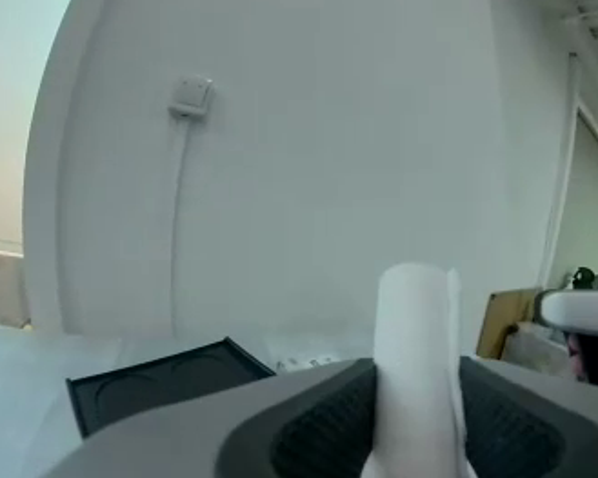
Q: Camera distance of the box located at (168,380)? In millimeters, please.
A: 359 millimetres.
Q: please estimate depth for pixel (360,20)
In millimeters, please.
A: 685 millimetres.
Q: Please give distance of the box located at (168,380) from pixel (397,8). In millimeters, please.
A: 1098 millimetres.
Q: How much distance separates the camera from pixel (555,108)? In millimeters, please.
A: 1063 millimetres.
Q: Can you see whether pixel (557,33) or pixel (351,202) is farther from the camera?
A: Pixel (557,33).
